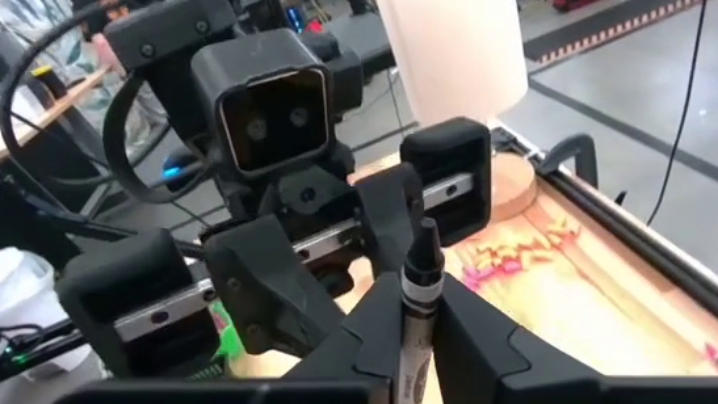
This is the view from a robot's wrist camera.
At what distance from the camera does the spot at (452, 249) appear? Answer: 23.8 inches.
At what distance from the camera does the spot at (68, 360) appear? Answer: 83.6 inches.
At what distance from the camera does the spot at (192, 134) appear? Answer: 8.8 inches.
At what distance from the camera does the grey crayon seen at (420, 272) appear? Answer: 3.4 inches.
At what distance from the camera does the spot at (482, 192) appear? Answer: 8.5 inches.
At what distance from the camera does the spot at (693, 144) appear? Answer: 72.4 inches.
